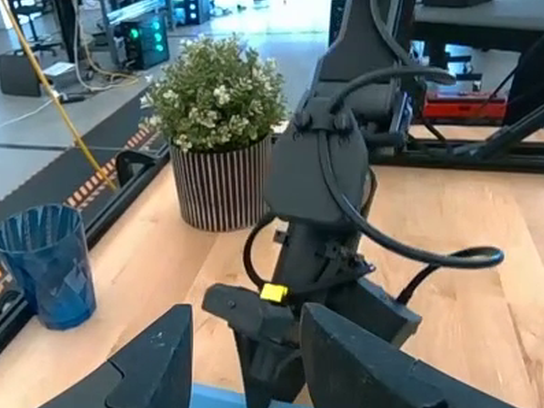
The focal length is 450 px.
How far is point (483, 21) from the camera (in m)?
0.85
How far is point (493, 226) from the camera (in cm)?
55.1
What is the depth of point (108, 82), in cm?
401.5
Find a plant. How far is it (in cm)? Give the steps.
Location: (214, 99)
Edges: (168, 65), (269, 133)
Apparent size = sqrt((269 - 168)**2 + (133 - 65)**2) = 122 px
Real size ~ 14.9 cm
Distance from the camera = focal length * real size / apparent size = 450 * 14.9 / 122 = 55.0 cm
